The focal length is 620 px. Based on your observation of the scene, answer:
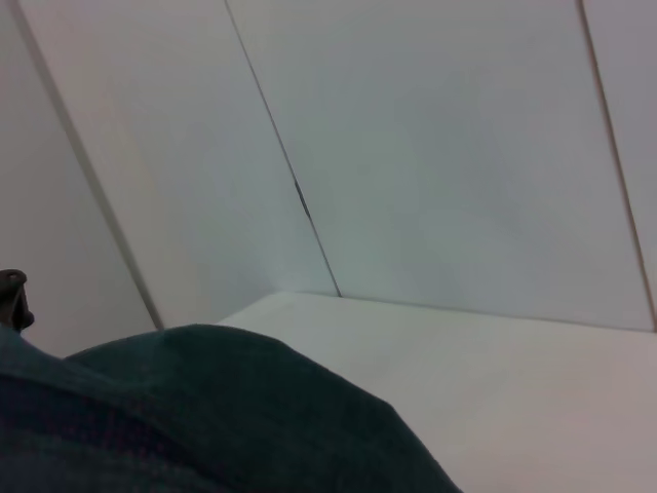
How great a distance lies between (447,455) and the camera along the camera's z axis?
1.412 feet

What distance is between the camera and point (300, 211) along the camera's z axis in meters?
0.719

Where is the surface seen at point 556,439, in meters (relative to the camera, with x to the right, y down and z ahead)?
(0.144, 0.123, 0.407)

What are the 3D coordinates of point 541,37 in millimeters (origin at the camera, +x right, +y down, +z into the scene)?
(137, -141, 418)

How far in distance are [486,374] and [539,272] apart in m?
0.094

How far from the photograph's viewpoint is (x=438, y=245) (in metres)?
0.580

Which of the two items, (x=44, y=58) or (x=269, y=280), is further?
(x=44, y=58)

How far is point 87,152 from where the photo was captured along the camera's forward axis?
4.155 feet

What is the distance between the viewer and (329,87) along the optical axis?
59.1 cm

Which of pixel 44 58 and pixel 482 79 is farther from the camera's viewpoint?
pixel 44 58

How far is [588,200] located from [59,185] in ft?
3.726

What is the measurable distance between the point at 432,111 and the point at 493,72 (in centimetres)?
6.9

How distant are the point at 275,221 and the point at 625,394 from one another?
0.460 m

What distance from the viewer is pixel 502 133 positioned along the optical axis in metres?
0.474

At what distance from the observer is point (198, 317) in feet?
3.769

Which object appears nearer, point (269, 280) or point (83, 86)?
point (269, 280)

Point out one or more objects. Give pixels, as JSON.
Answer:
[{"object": "blue bag", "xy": [155, 412]}]

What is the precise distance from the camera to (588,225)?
18.02 inches
